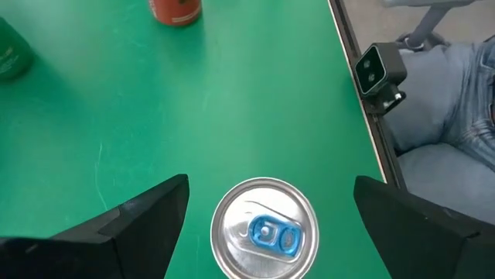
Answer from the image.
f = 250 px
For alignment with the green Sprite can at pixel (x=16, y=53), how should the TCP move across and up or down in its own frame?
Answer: Move 26.3 centimeters to the left and 5.3 centimeters up.
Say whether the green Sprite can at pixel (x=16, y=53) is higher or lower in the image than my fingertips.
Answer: The green Sprite can at pixel (x=16, y=53) is higher in the image.
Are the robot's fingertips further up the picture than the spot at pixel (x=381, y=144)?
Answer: No.
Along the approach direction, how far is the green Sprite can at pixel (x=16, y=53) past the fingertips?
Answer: 18.7 centimeters.
